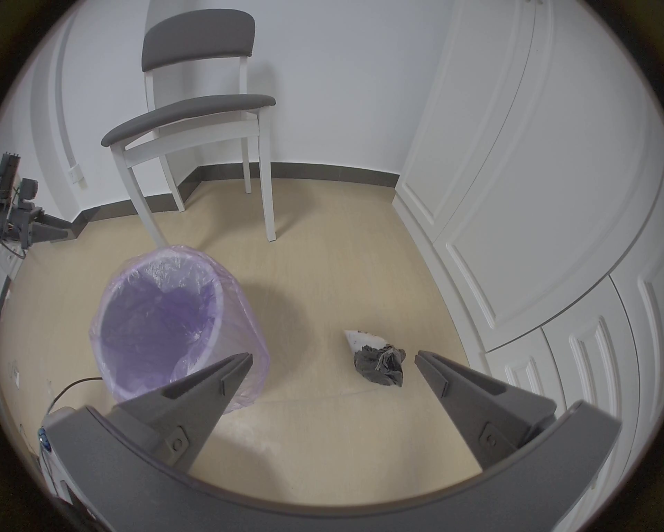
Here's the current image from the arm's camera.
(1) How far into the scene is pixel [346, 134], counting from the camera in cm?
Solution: Depth: 78.1 cm.
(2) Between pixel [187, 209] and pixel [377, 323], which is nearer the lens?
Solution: The nearer one is pixel [377, 323].
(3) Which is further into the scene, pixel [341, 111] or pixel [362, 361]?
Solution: Pixel [341, 111] is deeper.
